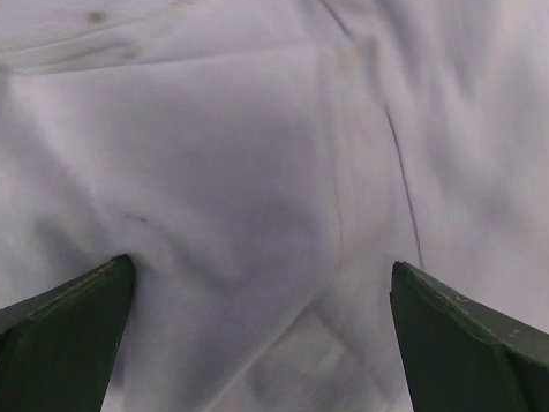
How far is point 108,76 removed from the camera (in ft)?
0.461

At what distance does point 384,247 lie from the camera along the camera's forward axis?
0.170 metres

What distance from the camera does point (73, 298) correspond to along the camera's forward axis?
108 millimetres

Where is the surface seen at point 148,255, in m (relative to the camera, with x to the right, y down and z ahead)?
(-0.041, 0.016, 0.148)

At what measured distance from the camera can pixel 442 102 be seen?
16.1cm

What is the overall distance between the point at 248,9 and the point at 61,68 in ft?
0.198

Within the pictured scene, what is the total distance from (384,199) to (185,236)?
7.3 centimetres

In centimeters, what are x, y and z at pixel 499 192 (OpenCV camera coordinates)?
(8.7, -0.5, 17.3)

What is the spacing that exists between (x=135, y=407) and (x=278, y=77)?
0.124 m

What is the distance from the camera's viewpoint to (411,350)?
0.124 metres

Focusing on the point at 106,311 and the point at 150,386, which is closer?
the point at 106,311

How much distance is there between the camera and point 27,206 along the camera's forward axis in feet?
0.455

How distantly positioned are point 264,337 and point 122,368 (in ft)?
0.166

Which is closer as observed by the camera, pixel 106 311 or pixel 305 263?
pixel 106 311

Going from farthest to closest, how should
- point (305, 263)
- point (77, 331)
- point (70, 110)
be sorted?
1. point (305, 263)
2. point (70, 110)
3. point (77, 331)

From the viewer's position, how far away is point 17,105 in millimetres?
136

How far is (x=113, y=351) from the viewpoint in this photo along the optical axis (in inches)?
5.25

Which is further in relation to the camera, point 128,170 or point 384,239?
point 384,239

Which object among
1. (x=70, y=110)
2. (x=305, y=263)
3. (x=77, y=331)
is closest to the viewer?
(x=77, y=331)

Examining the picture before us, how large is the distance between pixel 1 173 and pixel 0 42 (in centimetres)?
3.9

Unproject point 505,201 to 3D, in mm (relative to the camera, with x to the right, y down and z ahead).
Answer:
(90, -2, 174)

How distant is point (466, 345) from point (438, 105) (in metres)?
0.099

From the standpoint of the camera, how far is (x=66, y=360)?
10.5cm
